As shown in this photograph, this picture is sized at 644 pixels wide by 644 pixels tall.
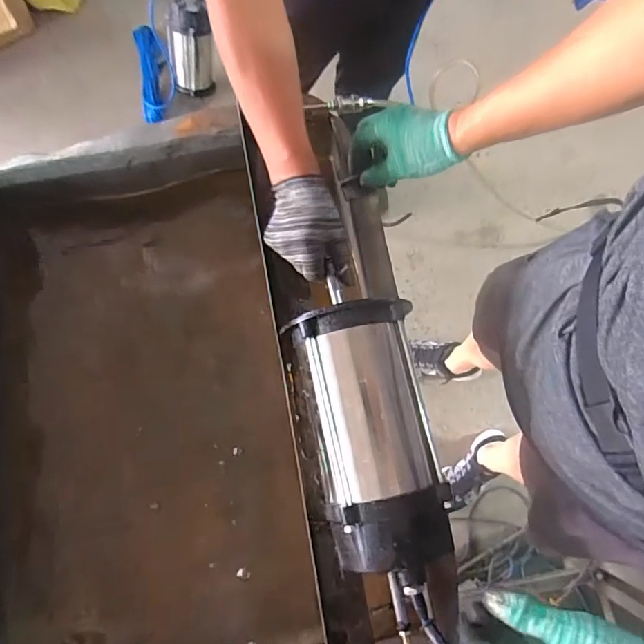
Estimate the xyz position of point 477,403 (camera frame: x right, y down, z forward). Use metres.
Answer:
(0.440, 0.233, 1.284)

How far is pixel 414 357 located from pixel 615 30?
37.09 inches

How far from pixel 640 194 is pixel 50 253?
75.7cm

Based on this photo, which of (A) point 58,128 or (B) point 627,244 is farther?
(A) point 58,128

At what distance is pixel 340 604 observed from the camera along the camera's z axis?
1.648 ft

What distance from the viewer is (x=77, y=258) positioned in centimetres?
71.6

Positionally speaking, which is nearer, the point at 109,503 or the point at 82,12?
the point at 109,503

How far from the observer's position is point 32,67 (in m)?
1.574

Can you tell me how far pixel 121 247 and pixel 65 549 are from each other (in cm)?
44.5

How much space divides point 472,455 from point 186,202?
919mm

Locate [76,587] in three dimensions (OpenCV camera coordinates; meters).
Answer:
(-0.336, 0.364, 0.623)

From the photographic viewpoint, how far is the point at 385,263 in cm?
60.8

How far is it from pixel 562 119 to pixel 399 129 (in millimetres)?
167

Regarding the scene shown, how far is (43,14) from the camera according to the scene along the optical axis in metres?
1.584

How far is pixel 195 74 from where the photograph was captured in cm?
144.1

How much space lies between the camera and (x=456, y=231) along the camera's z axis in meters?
1.383

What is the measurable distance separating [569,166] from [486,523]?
1008 mm

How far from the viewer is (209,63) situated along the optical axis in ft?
4.626

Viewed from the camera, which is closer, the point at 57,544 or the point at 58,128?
the point at 57,544

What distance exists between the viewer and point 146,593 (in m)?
0.641

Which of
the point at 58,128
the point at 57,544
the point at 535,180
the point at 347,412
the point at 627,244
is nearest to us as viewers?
the point at 627,244

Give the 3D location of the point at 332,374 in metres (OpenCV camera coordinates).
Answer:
(0.010, 0.052, 0.447)

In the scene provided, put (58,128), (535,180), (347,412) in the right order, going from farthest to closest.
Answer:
(58,128) → (535,180) → (347,412)
